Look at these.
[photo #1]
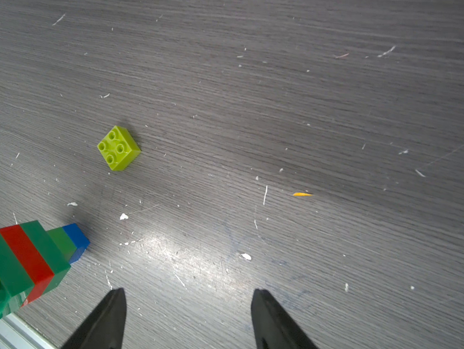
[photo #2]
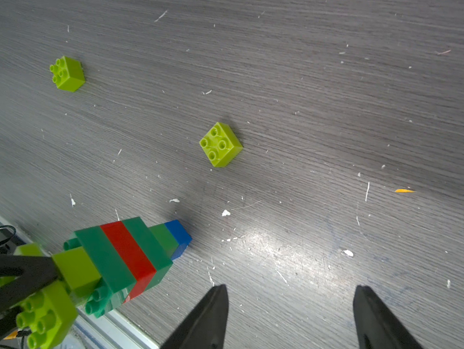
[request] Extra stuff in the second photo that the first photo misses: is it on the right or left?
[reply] left
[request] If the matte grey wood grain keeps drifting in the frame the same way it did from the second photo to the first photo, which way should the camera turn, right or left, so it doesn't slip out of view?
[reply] left
